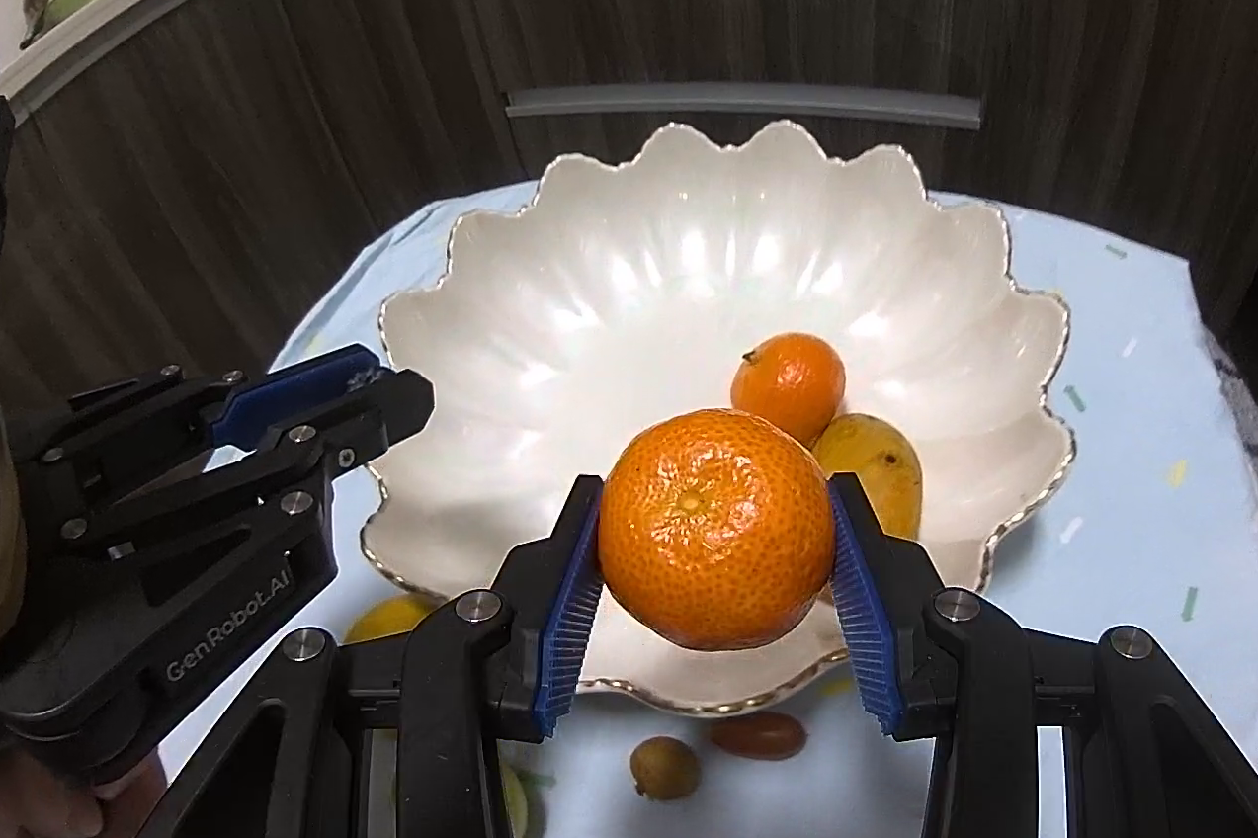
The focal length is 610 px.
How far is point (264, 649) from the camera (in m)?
0.189
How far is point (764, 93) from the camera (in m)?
0.632
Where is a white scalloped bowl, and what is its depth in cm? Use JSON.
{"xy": [604, 311], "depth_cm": 31.6}
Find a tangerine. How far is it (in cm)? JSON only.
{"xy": [713, 535], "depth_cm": 9.3}
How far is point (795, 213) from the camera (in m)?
0.311
